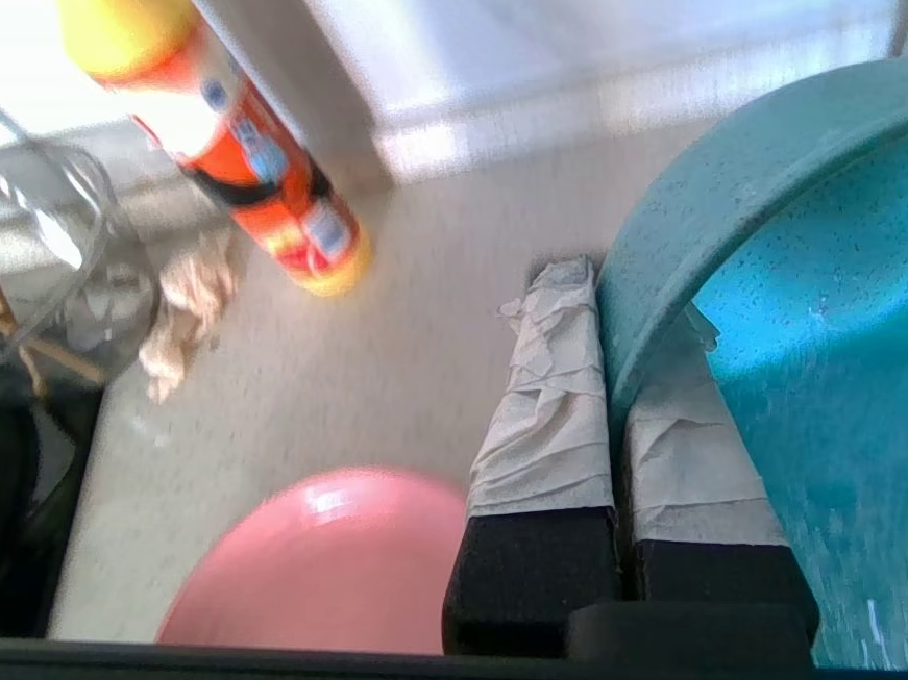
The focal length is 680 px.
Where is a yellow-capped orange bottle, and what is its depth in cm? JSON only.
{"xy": [141, 43], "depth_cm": 30.6}
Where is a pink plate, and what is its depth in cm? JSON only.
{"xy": [322, 577], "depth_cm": 35.0}
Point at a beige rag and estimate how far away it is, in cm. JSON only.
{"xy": [197, 280], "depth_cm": 47.3}
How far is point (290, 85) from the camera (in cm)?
45.1
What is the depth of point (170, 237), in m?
0.50
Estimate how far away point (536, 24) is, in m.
0.43
